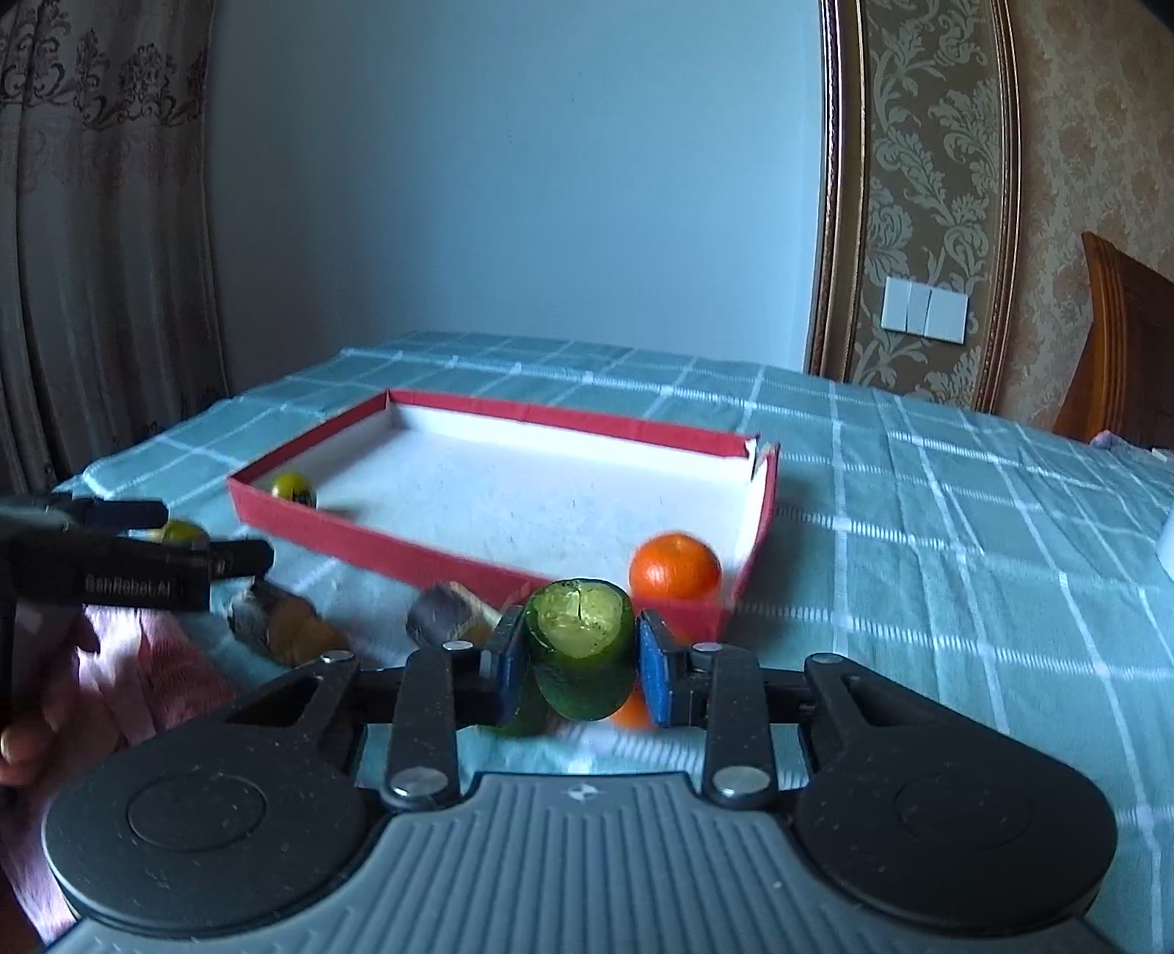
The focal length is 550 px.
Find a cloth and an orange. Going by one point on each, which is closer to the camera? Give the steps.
Cloth: pixel (148, 680), depth ≈ 17.6 cm
Orange: pixel (670, 564), depth ≈ 24.8 cm
Compare the depths: 17.6 < 24.8
Closer to the camera: cloth
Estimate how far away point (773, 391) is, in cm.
59.6
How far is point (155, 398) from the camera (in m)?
0.90
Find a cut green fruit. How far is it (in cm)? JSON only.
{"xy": [580, 627], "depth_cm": 12.2}
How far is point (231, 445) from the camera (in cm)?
44.1
